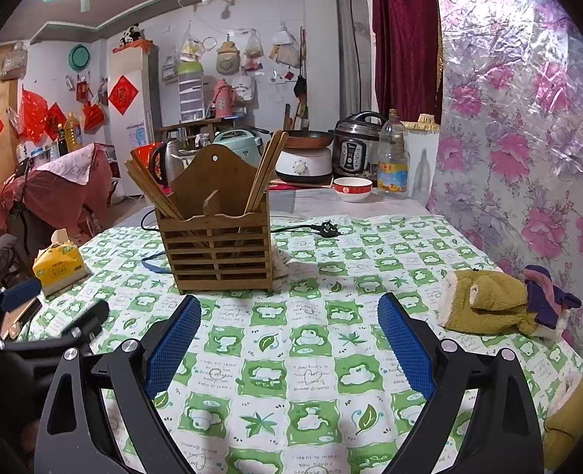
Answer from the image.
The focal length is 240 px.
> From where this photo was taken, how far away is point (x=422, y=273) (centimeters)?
About 33 cm
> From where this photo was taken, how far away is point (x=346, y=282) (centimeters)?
About 33 cm
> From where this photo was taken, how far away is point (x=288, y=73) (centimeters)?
About 194 cm
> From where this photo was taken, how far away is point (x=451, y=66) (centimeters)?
About 39 cm
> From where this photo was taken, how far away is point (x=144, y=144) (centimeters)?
About 195 cm
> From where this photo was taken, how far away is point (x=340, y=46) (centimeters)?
About 167 cm
